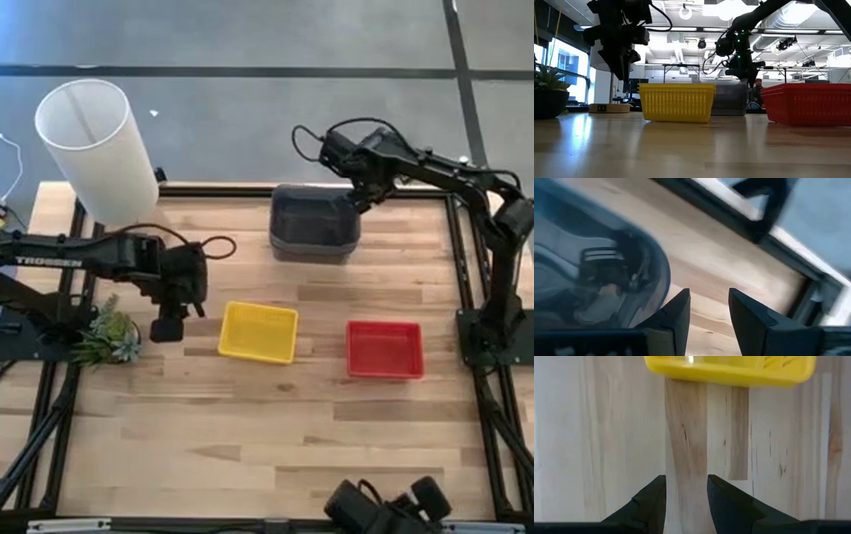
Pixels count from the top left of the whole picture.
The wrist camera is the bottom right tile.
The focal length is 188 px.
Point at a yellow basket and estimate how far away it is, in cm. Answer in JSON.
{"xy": [728, 360], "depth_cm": 18.8}
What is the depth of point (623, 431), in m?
0.193
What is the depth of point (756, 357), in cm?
18.6
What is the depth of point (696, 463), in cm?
19.8
